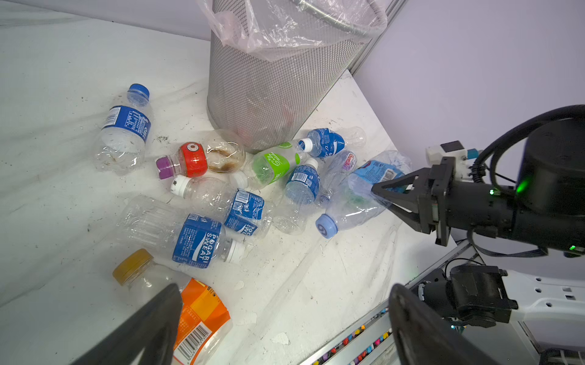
Input: how long is the blue-labelled bottle located at (196, 240) actually, not in the image
Tell me briefly.
Output: Maybe 7.1 inches.
Input: Which is closer: the orange-labelled bottle located at (203, 315), the red-labelled bottle located at (189, 160)? Tell me briefly.
Output: The orange-labelled bottle is closest.
Input: The blue-labelled bottle located at (196, 240) — depth? Tell me briefly.
Output: Somewhere near 10.7 inches.
